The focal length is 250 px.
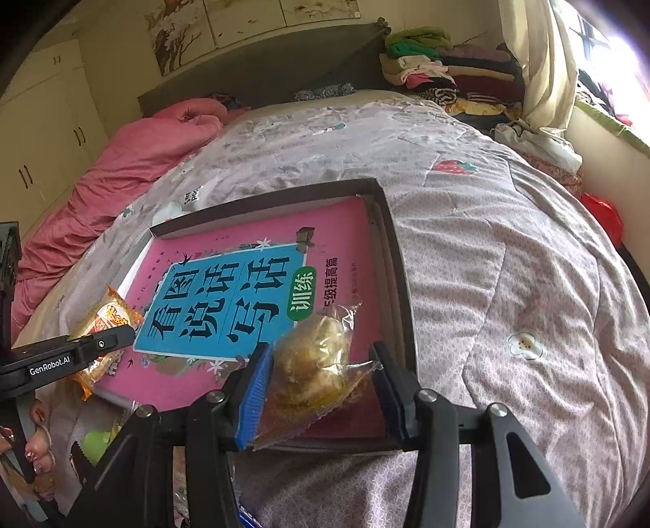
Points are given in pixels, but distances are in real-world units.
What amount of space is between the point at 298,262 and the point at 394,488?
0.179 meters

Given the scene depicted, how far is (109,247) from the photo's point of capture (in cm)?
35.8

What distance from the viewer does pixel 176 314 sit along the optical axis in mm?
200

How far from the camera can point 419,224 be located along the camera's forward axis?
21.7 centimetres

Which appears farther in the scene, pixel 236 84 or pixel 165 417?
pixel 236 84

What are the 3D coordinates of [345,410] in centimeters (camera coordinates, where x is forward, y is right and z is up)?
(11.8, 1.2, -6.6)

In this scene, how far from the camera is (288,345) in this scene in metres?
0.114

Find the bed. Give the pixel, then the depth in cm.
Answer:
(508,252), 17.0 cm

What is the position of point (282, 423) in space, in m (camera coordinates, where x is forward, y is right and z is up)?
(0.105, -0.019, -0.067)

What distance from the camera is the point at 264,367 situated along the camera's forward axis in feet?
0.326

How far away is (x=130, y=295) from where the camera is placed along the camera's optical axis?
23.6cm

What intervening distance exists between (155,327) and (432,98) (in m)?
1.539

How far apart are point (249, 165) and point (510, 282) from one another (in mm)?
474

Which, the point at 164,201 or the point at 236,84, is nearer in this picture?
the point at 164,201

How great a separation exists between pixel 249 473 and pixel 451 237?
23.4 cm

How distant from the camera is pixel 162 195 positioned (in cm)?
46.2

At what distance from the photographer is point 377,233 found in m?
0.202

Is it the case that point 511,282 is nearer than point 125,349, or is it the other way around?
point 511,282

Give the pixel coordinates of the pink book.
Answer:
(252, 293)

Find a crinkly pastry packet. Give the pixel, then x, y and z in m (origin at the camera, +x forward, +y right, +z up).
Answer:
[313,366], at (0.104, -0.004, -0.036)
